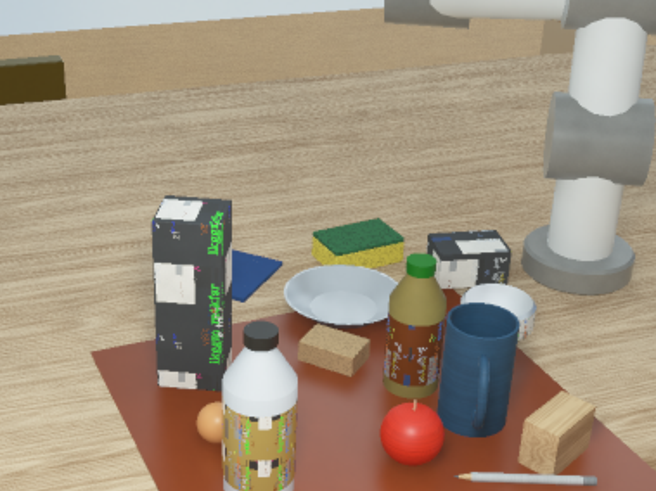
Depth estimate for the box near (333,350), please. Report lengths in cm. No need to be exact.
Looks like 119 cm.
I want to know how far the ball near (212,422) is from the camera. Report lengths in cm. No need to be exact.
Depth: 106 cm.
The plate near (341,294) — depth? Report lengths in cm. No need to be exact.
The depth is 134 cm.
Distance of the ball near (212,422) relative to pixel (416,459)? Report lengths in cm. No need to be exact.
~20 cm
Work out how far the sponge near (359,244) is from the camera's viewpoint. Report lengths in cm. No need to be exact.
I'd estimate 140 cm.
